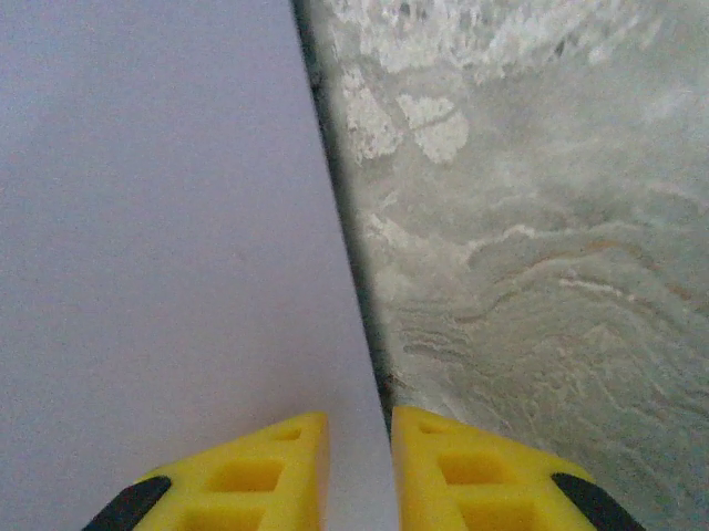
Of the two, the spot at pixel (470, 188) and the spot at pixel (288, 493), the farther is the spot at pixel (470, 188).
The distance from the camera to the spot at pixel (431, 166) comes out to 8.6 cm.
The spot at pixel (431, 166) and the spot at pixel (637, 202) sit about 3.7 cm from each other.
